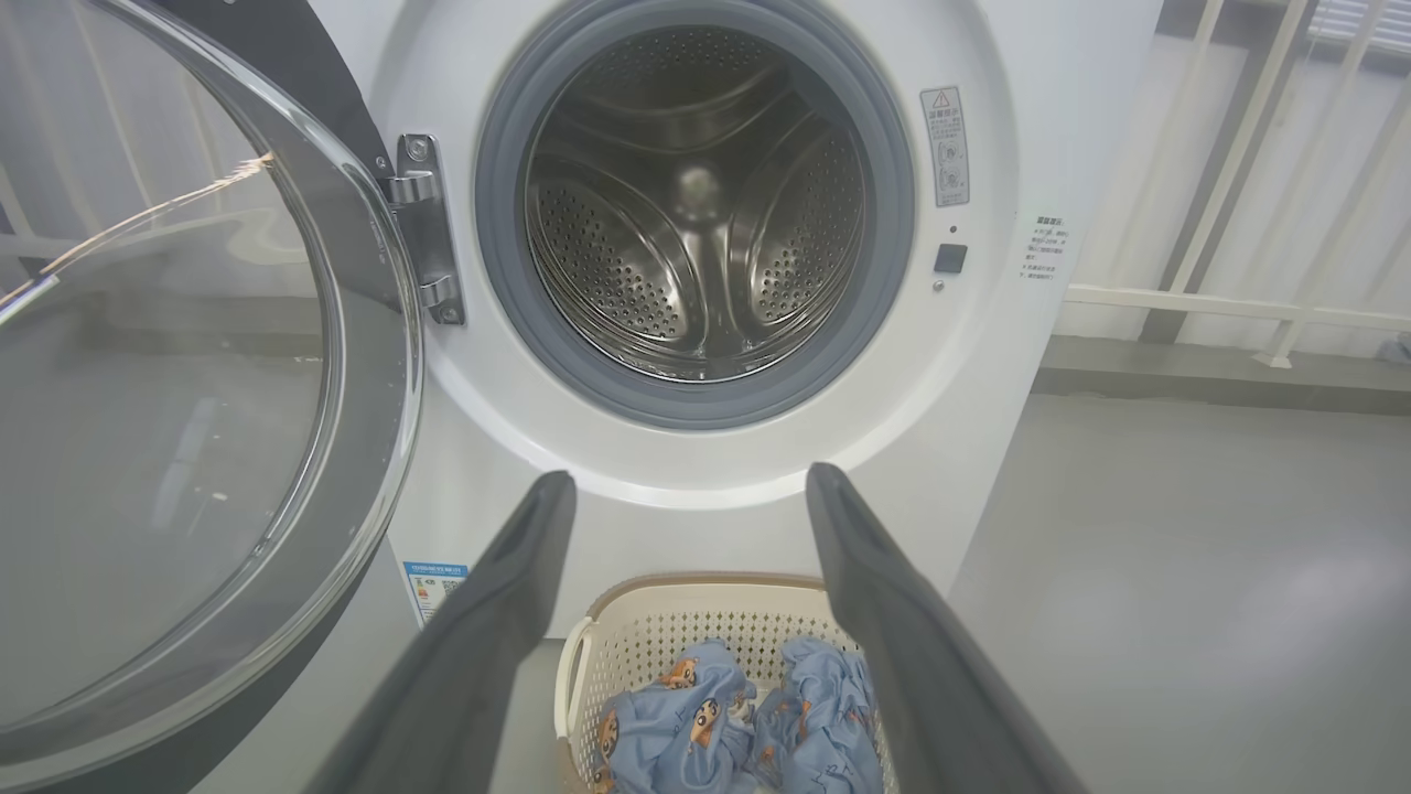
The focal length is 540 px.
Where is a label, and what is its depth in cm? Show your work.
Position in the image: (943, 97)
Endpoints: (939, 88), (956, 204)
Size in pixels = √((956 − 939)² + (204 − 88)²) = 117 px
Actual size ≈ 8.2 cm
Depth = focal length × actual size / size in pixels = 540 × 8.2 / 117 = 37.8 cm
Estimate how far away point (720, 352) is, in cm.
50.3
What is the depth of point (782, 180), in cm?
43.0
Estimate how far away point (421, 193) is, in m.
0.388
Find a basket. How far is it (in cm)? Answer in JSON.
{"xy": [658, 613], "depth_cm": 57.0}
